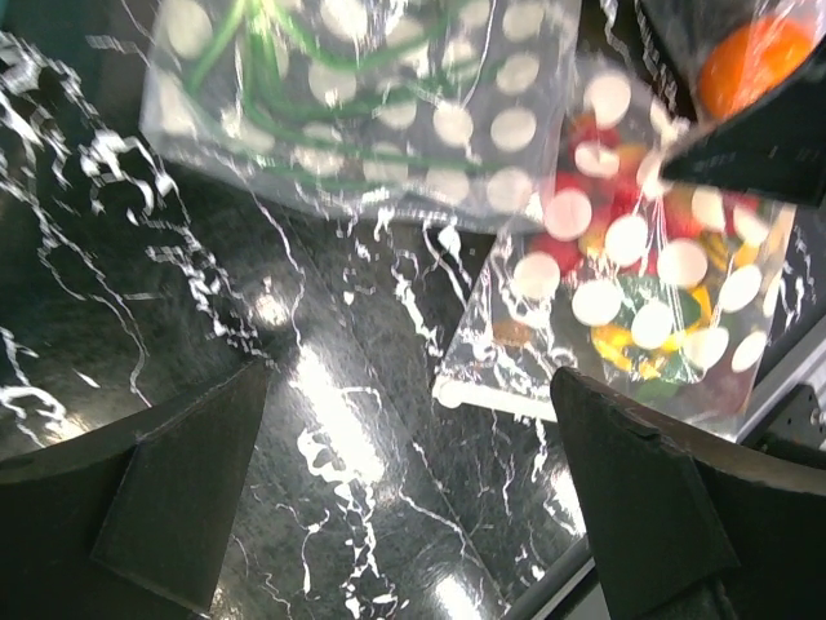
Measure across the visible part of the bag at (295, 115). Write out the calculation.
Physical span ≈ 26.2 cm
Endpoints: (142, 115), (563, 115)
Span in the image = 563 - 142 = 421 px
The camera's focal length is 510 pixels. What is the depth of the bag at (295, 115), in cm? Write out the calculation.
Depth = focal length * physical span / span in the image = 510 * 26.2 / 421 = 31.7 cm
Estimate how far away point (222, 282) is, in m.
0.28
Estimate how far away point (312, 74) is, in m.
0.29
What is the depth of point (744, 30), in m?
0.36
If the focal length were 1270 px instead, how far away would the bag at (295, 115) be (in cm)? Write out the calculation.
Depth = focal length * physical span / span in the image = 1270 * 26.2 / 421 = 79.0 cm
